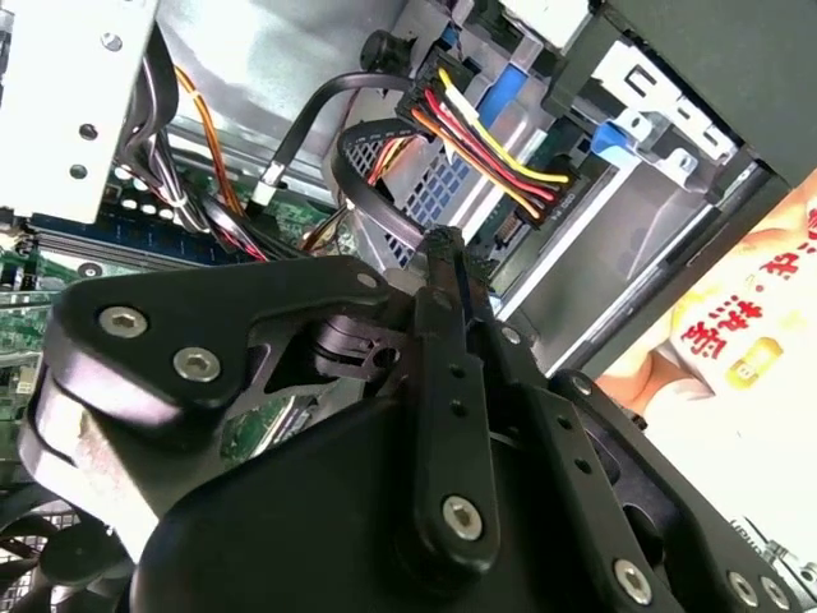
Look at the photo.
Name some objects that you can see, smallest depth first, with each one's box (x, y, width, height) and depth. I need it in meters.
- multicolored wire bundle: [411, 68, 160, 157], 0.160 m
- black power connector: [396, 47, 80, 77], 0.161 m
- multicolored wire bundle: [175, 66, 128, 196], 0.234 m
- orange wire: [175, 66, 69, 149], 0.245 m
- green circuit board: [185, 169, 171, 85], 0.311 m

